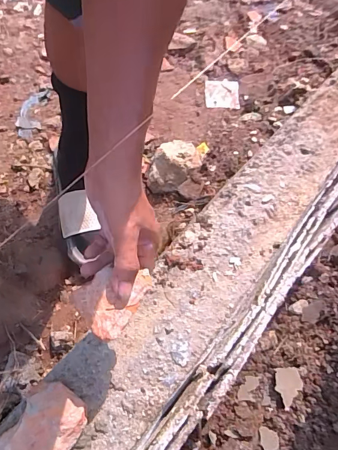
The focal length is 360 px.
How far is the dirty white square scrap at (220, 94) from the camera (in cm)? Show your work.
Opposite edges: (204, 94), (239, 94)
Actual size ≈ 8.1 cm
Apparent size = 239 − 204 = 35 px
Distance = focal length × actual size / apparent size = 360 × 8.1 / 35 = 83.3 cm
